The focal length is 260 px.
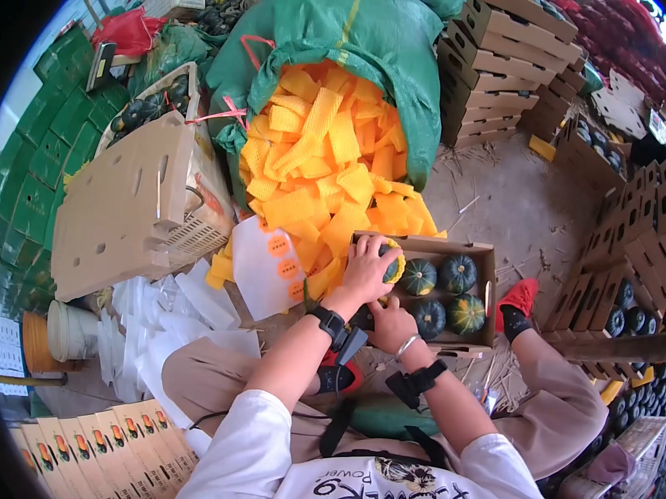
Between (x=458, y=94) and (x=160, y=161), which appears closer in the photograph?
(x=160, y=161)

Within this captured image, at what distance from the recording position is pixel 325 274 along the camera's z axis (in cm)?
60.8

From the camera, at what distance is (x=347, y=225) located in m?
0.597

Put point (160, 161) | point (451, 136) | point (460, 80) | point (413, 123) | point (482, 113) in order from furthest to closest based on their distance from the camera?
point (451, 136) → point (482, 113) → point (460, 80) → point (413, 123) → point (160, 161)

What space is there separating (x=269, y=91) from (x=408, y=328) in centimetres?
56.5

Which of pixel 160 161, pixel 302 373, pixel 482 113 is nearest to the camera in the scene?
pixel 302 373

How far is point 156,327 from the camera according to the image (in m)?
0.680

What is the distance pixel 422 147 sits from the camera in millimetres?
528

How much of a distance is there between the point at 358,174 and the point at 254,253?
0.340m

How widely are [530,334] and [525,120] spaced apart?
819 millimetres

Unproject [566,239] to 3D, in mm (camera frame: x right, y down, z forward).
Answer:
(840, -47, 635)

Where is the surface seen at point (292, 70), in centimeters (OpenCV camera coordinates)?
(-12.6, -49.7, 57.9)

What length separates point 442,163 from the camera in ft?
2.545

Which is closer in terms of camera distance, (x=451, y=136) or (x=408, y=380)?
(x=408, y=380)

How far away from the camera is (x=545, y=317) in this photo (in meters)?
0.567

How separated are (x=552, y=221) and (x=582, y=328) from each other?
0.442 meters

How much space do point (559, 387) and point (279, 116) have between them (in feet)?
2.721

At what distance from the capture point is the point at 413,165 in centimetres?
55.7

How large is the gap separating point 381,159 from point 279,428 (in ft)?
2.105

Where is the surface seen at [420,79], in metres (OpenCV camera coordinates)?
(0.187, -0.394, 0.466)

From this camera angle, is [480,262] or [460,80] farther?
[460,80]

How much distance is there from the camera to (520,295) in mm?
540

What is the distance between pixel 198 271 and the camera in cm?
76.0
